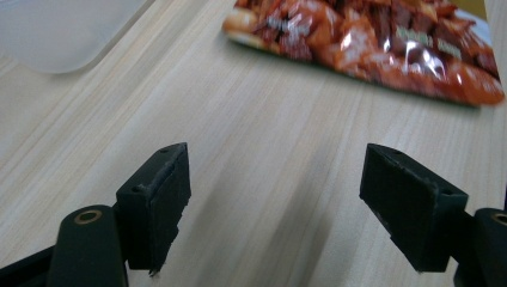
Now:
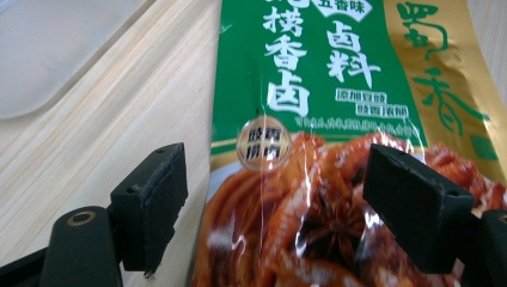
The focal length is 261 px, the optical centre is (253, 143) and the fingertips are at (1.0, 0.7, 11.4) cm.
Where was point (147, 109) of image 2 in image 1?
[176, 66]
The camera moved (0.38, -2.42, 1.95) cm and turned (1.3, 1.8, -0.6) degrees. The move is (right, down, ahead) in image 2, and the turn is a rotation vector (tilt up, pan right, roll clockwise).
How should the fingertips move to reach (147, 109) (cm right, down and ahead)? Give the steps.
Same point in image 1: (176, 66)
Lens distortion: small
Corrected for the turn = (176, 66) rotated by (-1.3, -1.8, 0.6) degrees = (168, 71)
Parallax in y = 71 - 109 = -38 px
Pixels from centre = 71 - 143 = -72 px
Depth = (focal length * move down - pixels from centre * move ahead) / parallax = (261 * (-2.42) - (-72) * 1.95) / (-38) = (-631.62 - (-140.4)) / (-38) = -491.22 / (-38) = 12.9 cm
Right of the camera = (x - centre x) * depth / focal length = (147 - 253) * 12.9 / 261 = -5.2 cm
Down from the camera = (y - centre y) * depth / focal length = (109 - 143) * 12.9 / 261 = -1.7 cm
From the fingertips = (right, down, depth) - fingertips = (-5.2, -1.7, 12.9) - (1.0, 0.7, 11.4) = (-6.2, -2.4, 1.5) cm
Between the fingers? no
